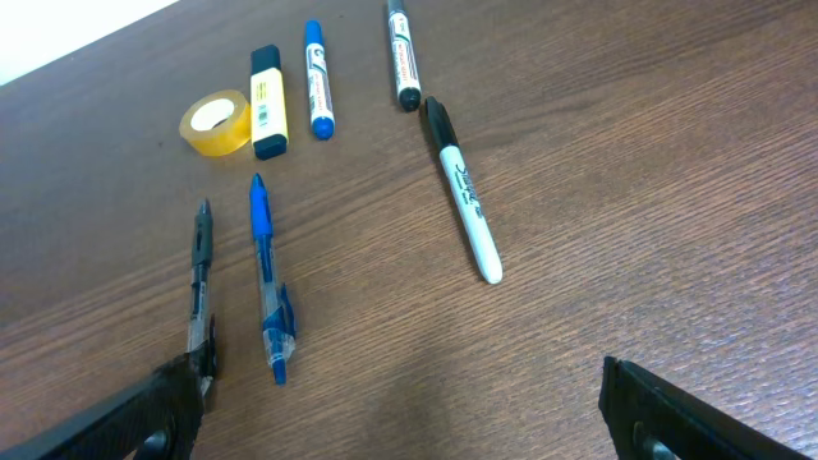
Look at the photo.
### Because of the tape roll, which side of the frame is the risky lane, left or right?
left

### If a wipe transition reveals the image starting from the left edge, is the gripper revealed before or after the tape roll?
after

